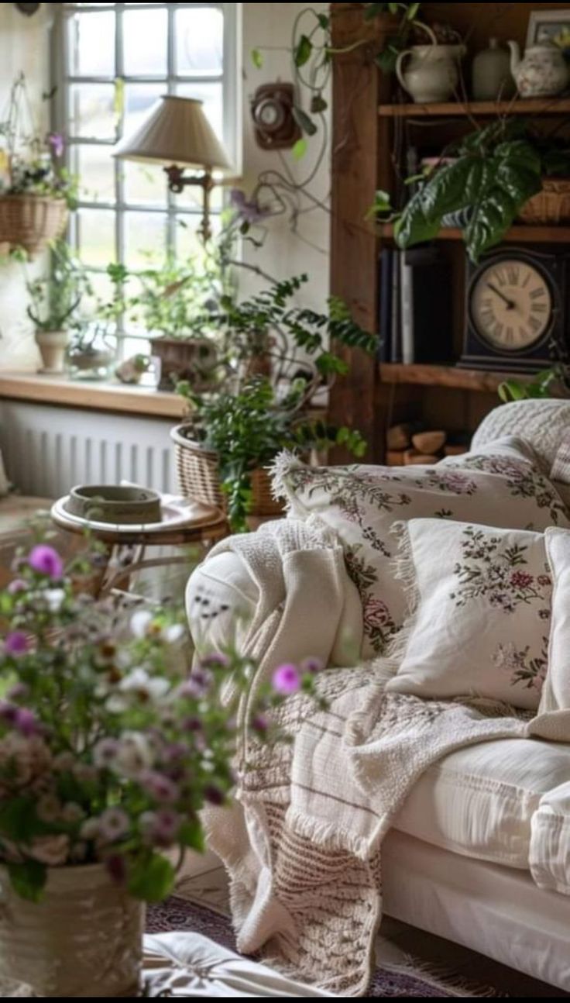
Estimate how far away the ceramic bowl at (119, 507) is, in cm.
341.6
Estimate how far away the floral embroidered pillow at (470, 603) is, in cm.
262.5
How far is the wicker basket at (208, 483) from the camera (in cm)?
388.7
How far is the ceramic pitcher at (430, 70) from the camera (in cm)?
395.3
